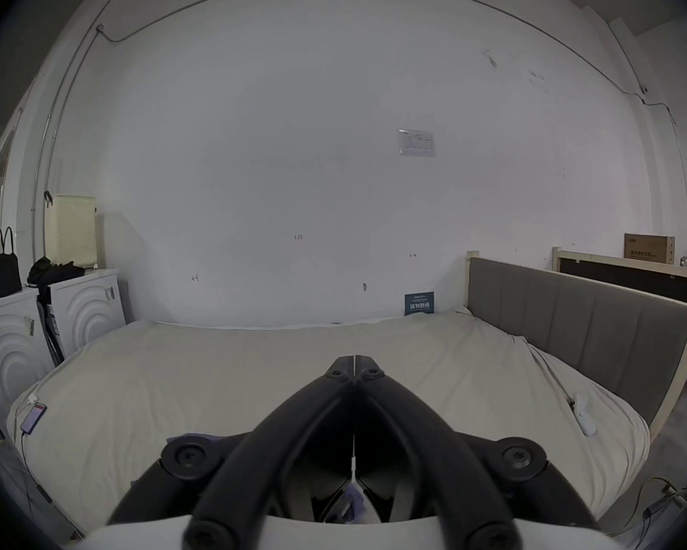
<question>Taking depth into account, what's the distance between point <167, 138> and point <445, 251> in m?</question>
<answer>1.98</answer>
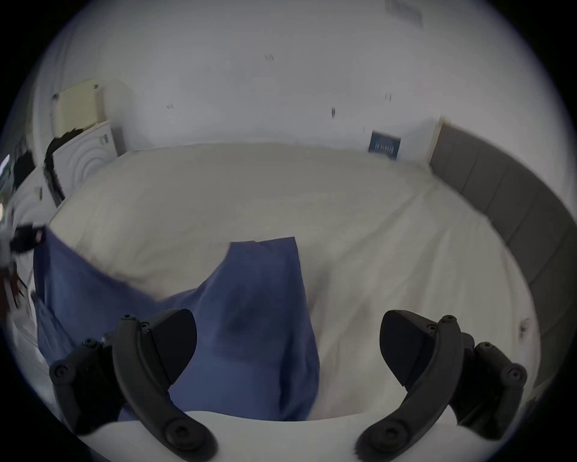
<question>Taking depth into account, what's the distance between point <301, 90> and point <262, 146> in m?</question>
<answer>0.39</answer>
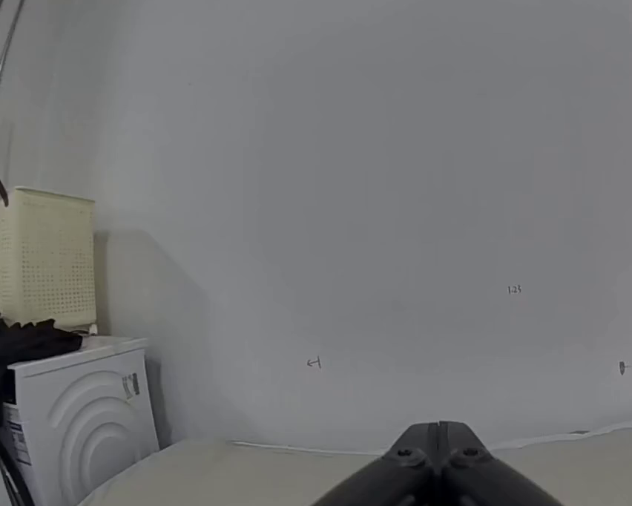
<question>Taking depth into account, what's the distance between point <176, 273> and point <222, 173> in m?</question>
<answer>0.40</answer>
